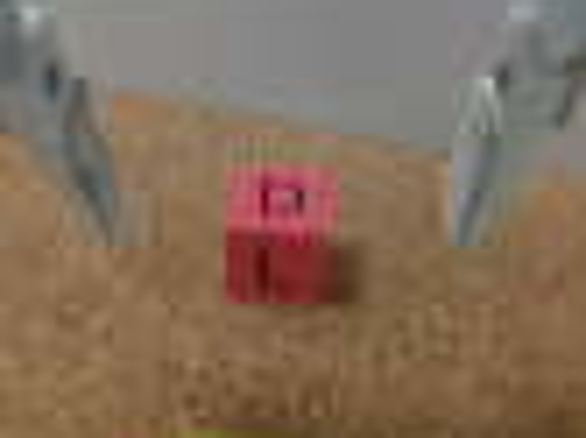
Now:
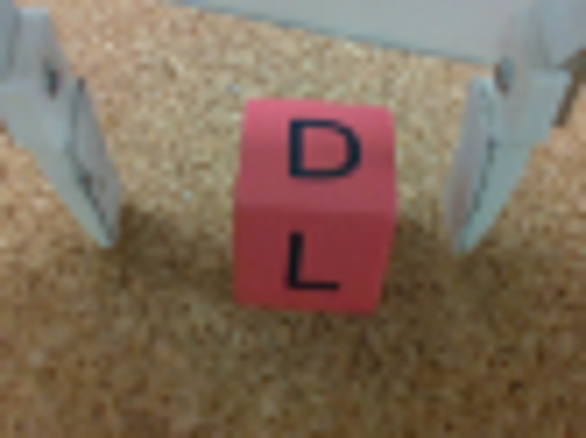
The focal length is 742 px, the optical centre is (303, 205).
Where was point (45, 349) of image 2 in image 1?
[104, 323]
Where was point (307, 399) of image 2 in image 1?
[270, 353]
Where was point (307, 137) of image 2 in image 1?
[272, 189]
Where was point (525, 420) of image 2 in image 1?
[410, 366]
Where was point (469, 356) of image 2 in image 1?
[378, 330]
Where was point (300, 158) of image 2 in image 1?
[267, 202]
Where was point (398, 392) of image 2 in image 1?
[329, 350]
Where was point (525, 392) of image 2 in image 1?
[413, 351]
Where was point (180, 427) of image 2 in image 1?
[188, 367]
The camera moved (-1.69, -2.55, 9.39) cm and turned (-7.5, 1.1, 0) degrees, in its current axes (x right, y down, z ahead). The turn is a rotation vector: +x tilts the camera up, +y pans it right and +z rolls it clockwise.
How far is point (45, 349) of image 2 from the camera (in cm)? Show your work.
Match in image 1: (104, 323)
Lens distortion: small
With the camera's turn undone = (104, 323) rotated by (7.5, -1.1, 0) degrees = (91, 225)
Shift in y = 225 - 349 = -124 px
Pixels from centre = 225 - 205 = 20 px
Depth = (focal length * move down - pixels from centre * move ahead) / shift = (742 * (-2.55) - 20 * 9.39) / (-124) = (-1892.1 - 187.8) / (-124) = -2079.9 / (-124) = 16.8 cm
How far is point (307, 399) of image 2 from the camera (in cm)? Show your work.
Match in image 1: (270, 353)
Lens distortion: small
With the camera's turn undone = (270, 353) rotated by (7.5, -1.1, 0) degrees = (256, 254)
Shift in y = 254 - 399 = -145 px
Pixels from centre = 254 - 205 = 49 px
Depth = (focal length * move down - pixels from centre * move ahead) / shift = (742 * (-2.55) - 49 * 9.39) / (-145) = (-1892.1 - 460.11) / (-145) = -2352.21 / (-145) = 16.2 cm
